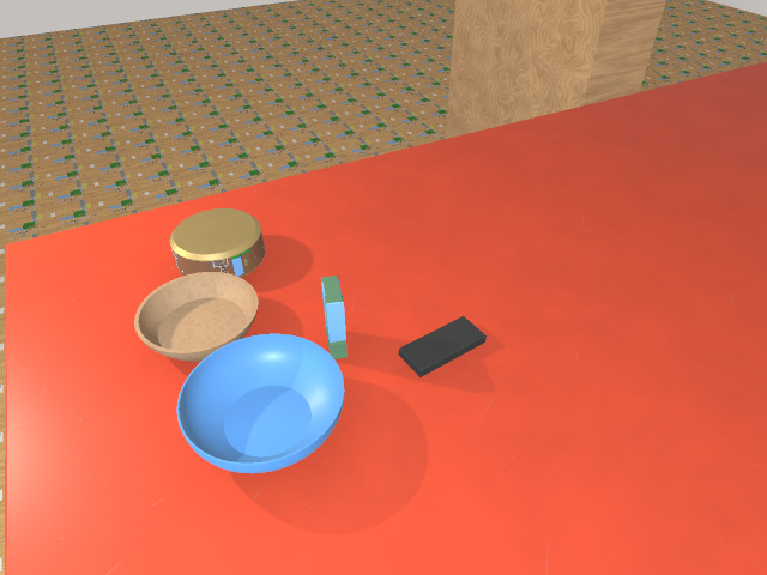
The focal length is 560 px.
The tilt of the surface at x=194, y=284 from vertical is 25°.
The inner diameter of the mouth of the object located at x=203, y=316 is 9.3 centimetres.
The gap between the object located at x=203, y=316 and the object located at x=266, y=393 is 1.2 centimetres.
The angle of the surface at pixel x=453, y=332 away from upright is 90°.
